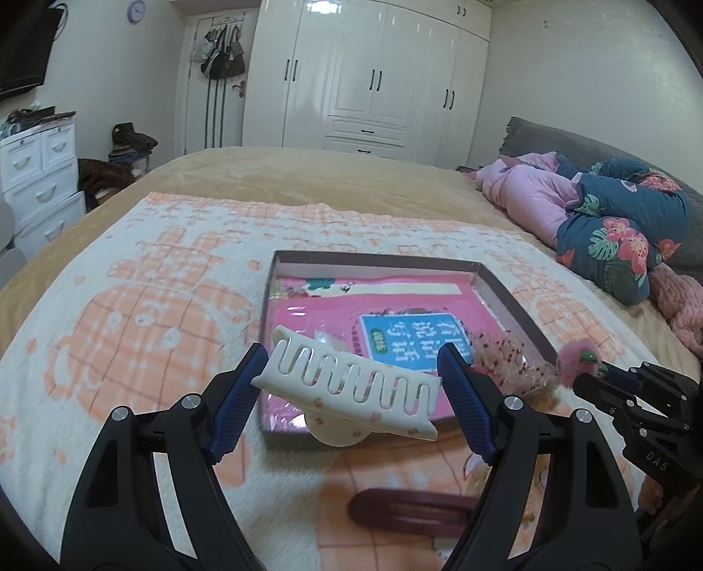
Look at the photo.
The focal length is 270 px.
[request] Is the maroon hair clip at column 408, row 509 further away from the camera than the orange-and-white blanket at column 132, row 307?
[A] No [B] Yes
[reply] A
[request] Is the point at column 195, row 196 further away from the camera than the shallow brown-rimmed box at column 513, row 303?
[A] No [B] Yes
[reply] B
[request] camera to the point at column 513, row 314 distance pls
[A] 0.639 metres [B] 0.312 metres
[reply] B
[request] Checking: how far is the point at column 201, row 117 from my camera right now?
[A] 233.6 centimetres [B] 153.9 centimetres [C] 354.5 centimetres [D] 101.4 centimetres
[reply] A
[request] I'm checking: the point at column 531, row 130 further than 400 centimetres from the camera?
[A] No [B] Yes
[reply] A
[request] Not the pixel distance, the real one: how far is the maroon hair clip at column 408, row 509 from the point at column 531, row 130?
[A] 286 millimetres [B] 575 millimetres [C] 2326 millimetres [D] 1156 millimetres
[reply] C
